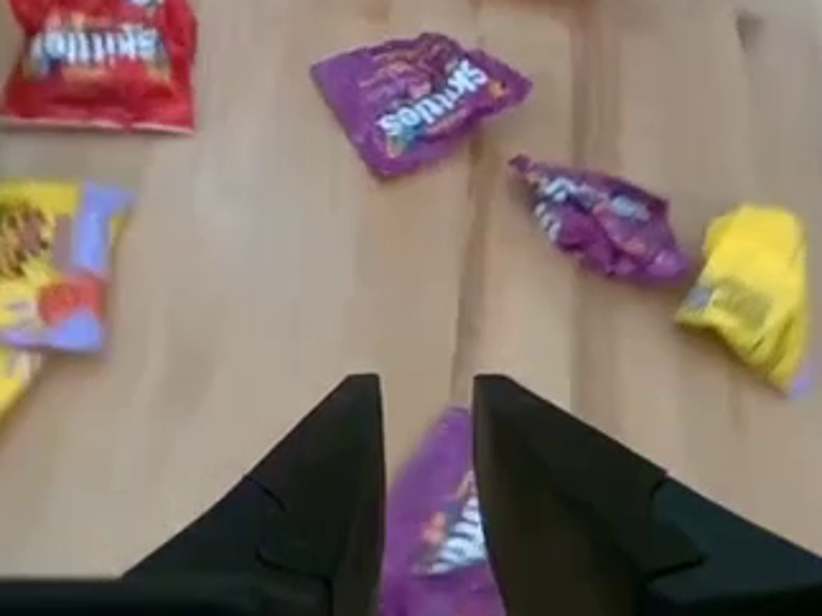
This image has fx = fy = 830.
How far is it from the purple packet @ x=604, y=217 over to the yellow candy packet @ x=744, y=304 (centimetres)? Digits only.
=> 6.6
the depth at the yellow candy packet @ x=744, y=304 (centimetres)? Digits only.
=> 33.2
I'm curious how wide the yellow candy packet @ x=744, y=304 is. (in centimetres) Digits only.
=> 5.2
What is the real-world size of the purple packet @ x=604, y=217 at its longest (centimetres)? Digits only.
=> 7.2
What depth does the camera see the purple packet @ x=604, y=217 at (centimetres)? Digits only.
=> 35.3
